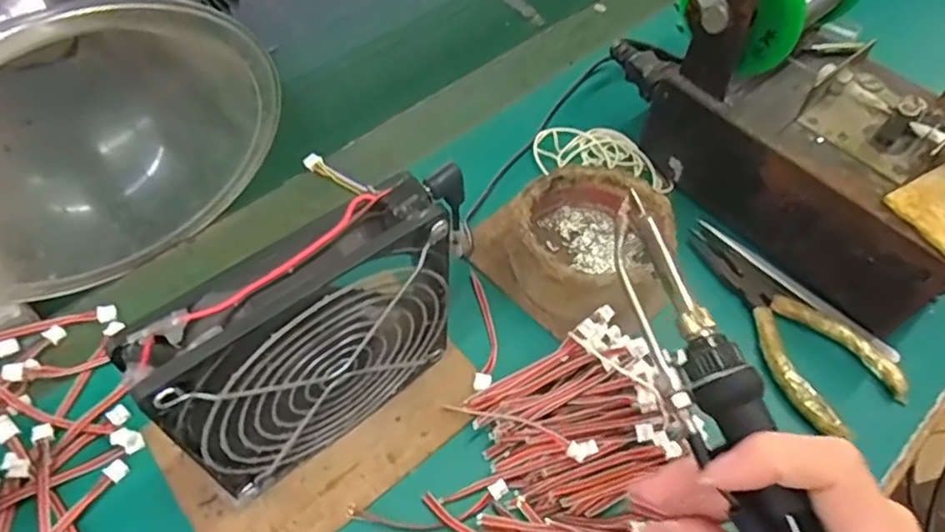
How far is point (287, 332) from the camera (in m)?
0.245
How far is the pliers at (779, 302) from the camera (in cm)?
34.5
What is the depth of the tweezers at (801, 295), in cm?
35.5
